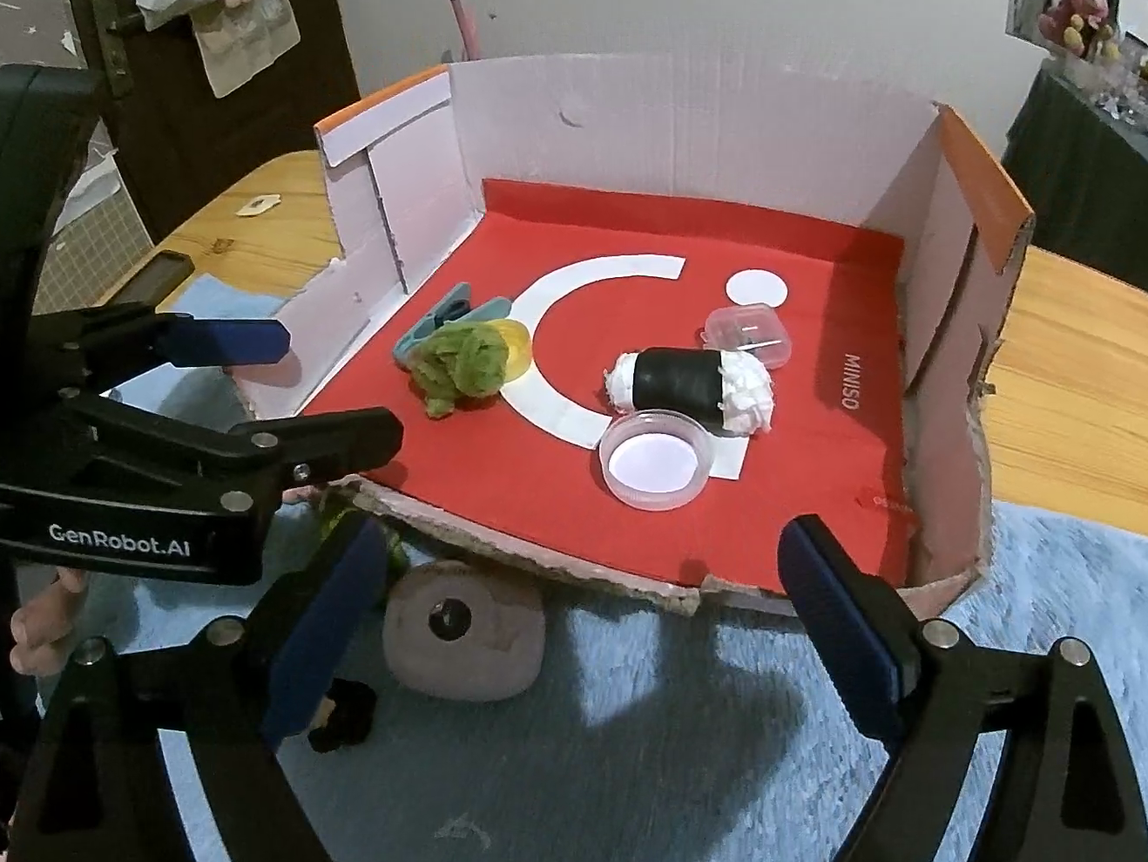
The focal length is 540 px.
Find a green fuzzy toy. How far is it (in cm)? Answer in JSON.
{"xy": [459, 361], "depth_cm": 20.2}
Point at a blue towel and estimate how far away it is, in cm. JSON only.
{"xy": [681, 774], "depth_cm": 12.1}
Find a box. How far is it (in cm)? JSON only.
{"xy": [894, 227], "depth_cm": 23.3}
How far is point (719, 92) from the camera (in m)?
0.233
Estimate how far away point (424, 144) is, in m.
0.273
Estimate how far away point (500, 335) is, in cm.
21.3
